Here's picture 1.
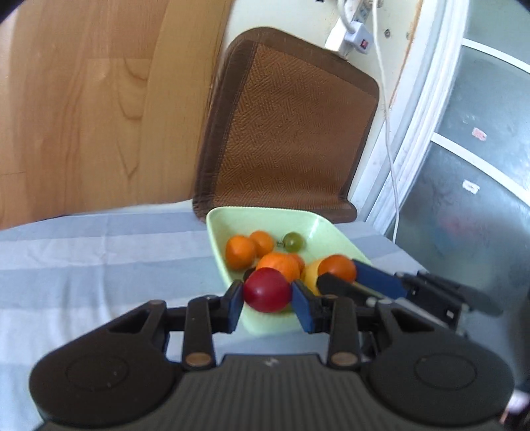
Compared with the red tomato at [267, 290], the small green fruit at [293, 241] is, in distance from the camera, farther.
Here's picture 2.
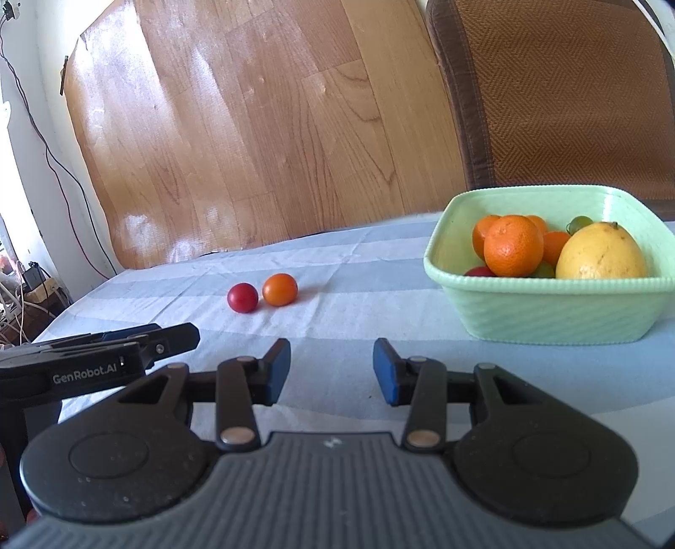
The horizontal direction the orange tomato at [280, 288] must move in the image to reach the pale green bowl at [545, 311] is right.
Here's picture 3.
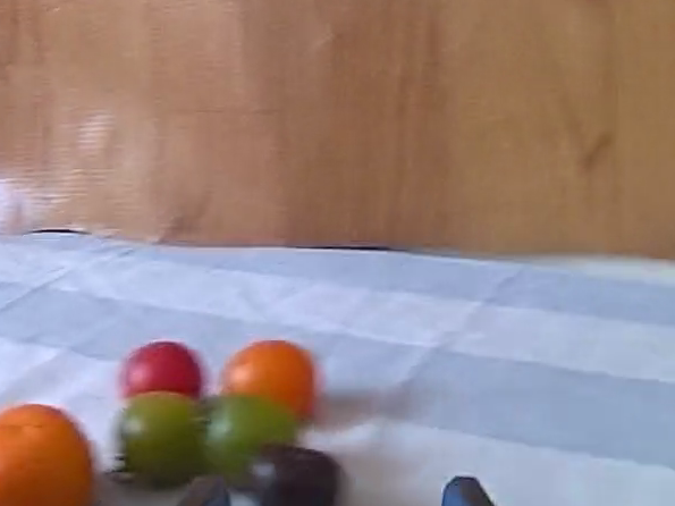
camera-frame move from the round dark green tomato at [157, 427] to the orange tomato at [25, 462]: 33 millimeters to the left, 7 millimeters down and 26 millimeters back
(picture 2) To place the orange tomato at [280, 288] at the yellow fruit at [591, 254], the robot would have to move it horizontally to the right in the image.
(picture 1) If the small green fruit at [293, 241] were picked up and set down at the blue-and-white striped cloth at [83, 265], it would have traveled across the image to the left.
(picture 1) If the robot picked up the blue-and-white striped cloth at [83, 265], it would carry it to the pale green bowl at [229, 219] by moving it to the right in the frame.
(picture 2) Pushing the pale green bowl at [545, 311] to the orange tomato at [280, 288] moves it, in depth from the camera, farther
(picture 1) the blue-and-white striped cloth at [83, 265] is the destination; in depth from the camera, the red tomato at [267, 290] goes farther
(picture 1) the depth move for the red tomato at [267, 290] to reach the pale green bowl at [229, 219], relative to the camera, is farther
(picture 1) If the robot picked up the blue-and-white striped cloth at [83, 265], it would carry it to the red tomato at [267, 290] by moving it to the right in the frame.
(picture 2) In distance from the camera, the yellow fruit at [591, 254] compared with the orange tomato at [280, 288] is closer.
